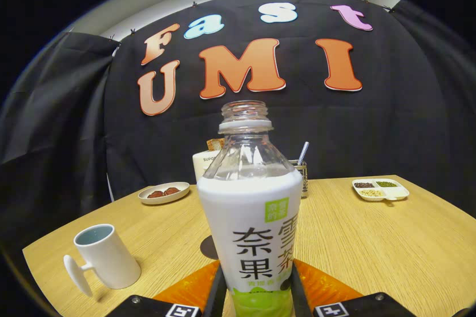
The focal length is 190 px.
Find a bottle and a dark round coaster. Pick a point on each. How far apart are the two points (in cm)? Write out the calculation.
Bottle: at (249, 184), depth ~ 8.0 cm
Dark round coaster: at (209, 251), depth ~ 26.7 cm
Gap in the image plane ~ 14.0 cm
Depth gap = 26.7 - 8.0 = 18.7 cm
Distance = sqrt(gap in the image plane**2 + depth gap**2) = sqrt(14.0**2 + 18.7**2) = 23.4 cm
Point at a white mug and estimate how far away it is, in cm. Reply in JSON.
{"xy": [115, 268], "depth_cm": 16.4}
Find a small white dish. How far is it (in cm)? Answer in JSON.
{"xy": [145, 201], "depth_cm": 48.4}
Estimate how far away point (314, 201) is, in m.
0.43
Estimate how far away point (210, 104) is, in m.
0.62
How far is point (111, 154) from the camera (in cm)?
82.0
